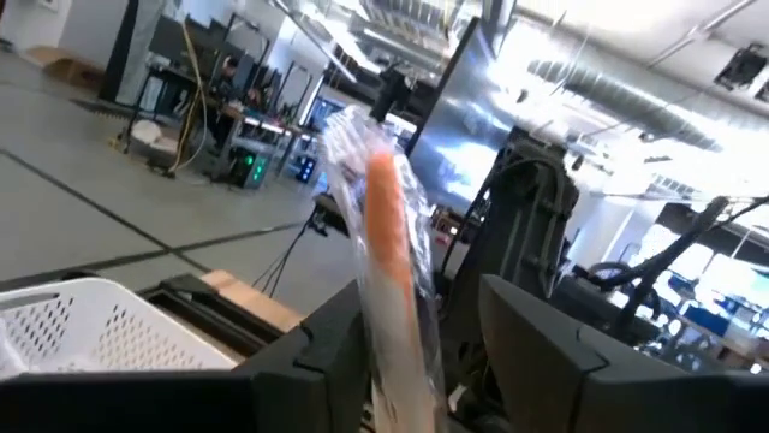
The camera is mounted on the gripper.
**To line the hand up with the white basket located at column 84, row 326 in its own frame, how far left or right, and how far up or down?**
Left 0.314 metres / down 0.175 metres

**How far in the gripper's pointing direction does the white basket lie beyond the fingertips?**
0.228 metres

